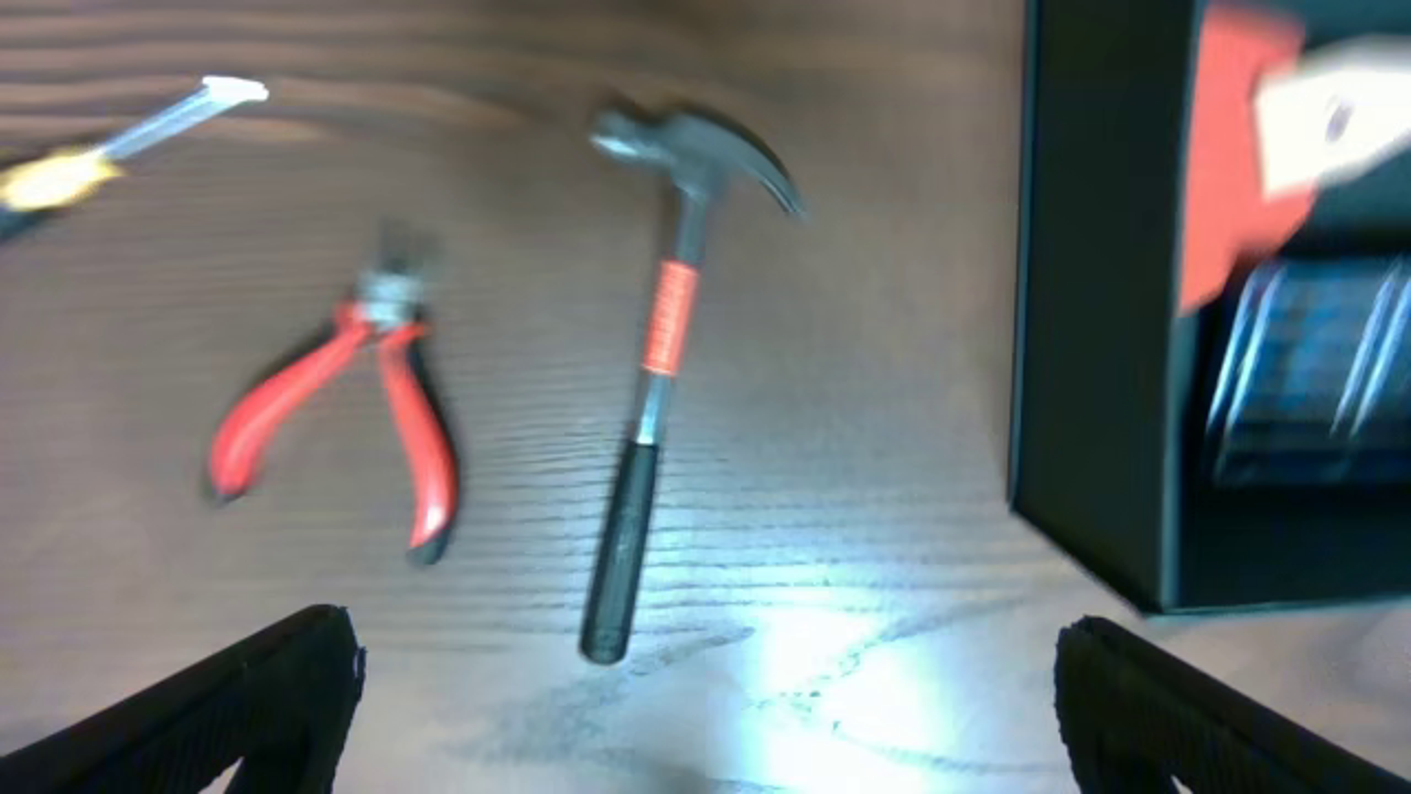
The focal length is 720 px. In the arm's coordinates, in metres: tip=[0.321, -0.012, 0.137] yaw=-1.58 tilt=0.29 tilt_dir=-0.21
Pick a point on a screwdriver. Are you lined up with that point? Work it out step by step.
Screwdriver: at (56, 179)
Where the gripper would land: (681, 421)
Gap right in the picture ≈ -0.186 m
Gap up in the picture ≈ 0.076 m
Picture right, in the arm's axes = (cos(yaw), sin(yaw)) = (cos(-1.58), sin(-1.58)) = (-0.009, -1.000)
Picture up, in the arm's axes = (-sin(yaw), cos(yaw)) = (1.000, -0.009)
Move = gap right × picture right + gap up × picture up = -0.186 × (-0.009, -1.000) + 0.076 × (1.000, -0.009) = (0.078, 0.185) m
Goal = tip + move = (0.321, -0.012) + (0.078, 0.185) = (0.399, 0.173) m
Distance to move = √(0.078² + 0.185²) = 0.201 m
Lined up (within 0.02 m)? 0.201 ≥ 0.02, so no
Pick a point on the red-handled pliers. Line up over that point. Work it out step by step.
Red-handled pliers: at (375, 318)
Where the gripper would land: (681, 421)
Gap right in the picture ≈ -0.096 m
Gap up in the picture ≈ 0.035 m
Picture right, in the arm's axes = (cos(yaw), sin(yaw)) = (cos(-1.58), sin(-1.58)) = (-0.009, -1.000)
Picture up, in the arm's axes = (-sin(yaw), cos(yaw)) = (1.000, -0.009)
Move = gap right × picture right + gap up × picture up = -0.096 × (-0.009, -1.000) + 0.035 × (1.000, -0.009) = (0.036, 0.096) m
Goal = tip + move = (0.321, -0.012) + (0.036, 0.096) = (0.357, 0.084) m
Distance to move = √(0.036² + 0.096²) = 0.103 m
Lined up already (within 0.02 m)? 0.103 ≥ 0.02, so no
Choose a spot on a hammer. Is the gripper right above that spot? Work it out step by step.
Hammer: at (688, 144)
Where the gripper would land: (681, 421)
Gap right in the picture ≈ 0.002 m
Gap up in the picture ≈ 0.089 m
Picture right, in the arm's axes = (cos(yaw), sin(yaw)) = (cos(-1.58), sin(-1.58)) = (-0.009, -1.000)
Picture up, in the arm's axes = (-sin(yaw), cos(yaw)) = (1.000, -0.009)
Move = gap right × picture right + gap up × picture up = 0.002 × (-0.009, -1.000) + 0.089 × (1.000, -0.009) = (0.089, -0.003) m
Goal = tip + move = (0.321, -0.012) + (0.089, -0.003) = (0.410, -0.015) m
Distance to move = √(0.089² + (-0.003)²) = 0.089 m
Lined up (within 0.02 m)? 0.089 ≥ 0.02, so no
